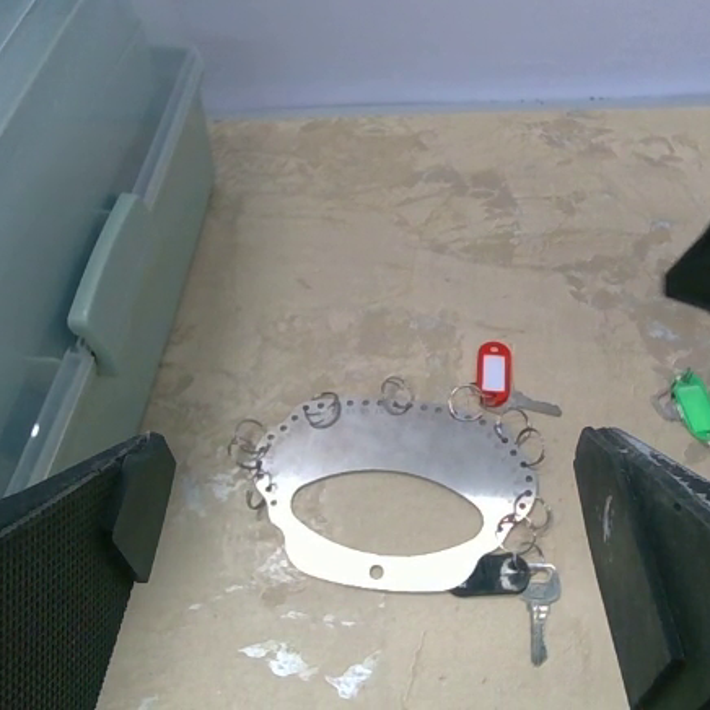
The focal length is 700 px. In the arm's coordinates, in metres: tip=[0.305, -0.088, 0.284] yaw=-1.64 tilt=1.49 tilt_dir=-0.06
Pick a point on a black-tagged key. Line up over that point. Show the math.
Black-tagged key: pixel (502, 572)
Spot straight below the gripper: (407, 684)
Offset right in the picture ≈ 0.053 m
Offset up in the picture ≈ 0.057 m
Picture right, in the arm's axes = (cos(yaw), sin(yaw)) = (cos(-1.64), sin(-1.64)) = (-0.069, -0.998)
Picture up, in the arm's axes = (-sin(yaw), cos(yaw)) = (0.998, -0.069)
Move = offset right × picture right + offset up × picture up = 0.053 × (-0.069, -0.998) + 0.057 × (0.998, -0.069) = (0.053, -0.057) m
Goal = tip + move = (0.305, -0.088) + (0.053, -0.057) = (0.358, -0.145) m
Distance to move = √(0.053² + (-0.057)²) = 0.078 m
Lined up before moving (within 0.02 m)? 0.078 ≥ 0.02, so no
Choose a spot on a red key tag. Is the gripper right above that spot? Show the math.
Red key tag: pixel (492, 360)
Spot straight below the gripper: (407, 684)
Offset right in the picture ≈ 0.056 m
Offset up in the picture ≈ 0.195 m
Picture right, in the arm's axes = (cos(yaw), sin(yaw)) = (cos(-1.64), sin(-1.64)) = (-0.069, -0.998)
Picture up, in the arm's axes = (-sin(yaw), cos(yaw)) = (0.998, -0.069)
Move = offset right × picture right + offset up × picture up = 0.056 × (-0.069, -0.998) + 0.195 × (0.998, -0.069) = (0.191, -0.069) m
Goal = tip + move = (0.305, -0.088) + (0.191, -0.069) = (0.496, -0.157) m
Distance to move = √(0.191² + (-0.069)²) = 0.203 m
Lined up (within 0.02 m)? 0.203 ≥ 0.02, so no
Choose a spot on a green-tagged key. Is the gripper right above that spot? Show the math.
Green-tagged key: pixel (684, 404)
Spot straight below the gripper: (407, 684)
Offset right in the picture ≈ 0.177 m
Offset up in the picture ≈ 0.160 m
Picture right, in the arm's axes = (cos(yaw), sin(yaw)) = (cos(-1.64), sin(-1.64)) = (-0.069, -0.998)
Picture up, in the arm's axes = (-sin(yaw), cos(yaw)) = (0.998, -0.069)
Move = offset right × picture right + offset up × picture up = 0.177 × (-0.069, -0.998) + 0.160 × (0.998, -0.069) = (0.147, -0.188) m
Goal = tip + move = (0.305, -0.088) + (0.147, -0.188) = (0.452, -0.276) m
Distance to move = √(0.147² + (-0.188)²) = 0.239 m
Lined up (within 0.02 m)? 0.239 ≥ 0.02, so no
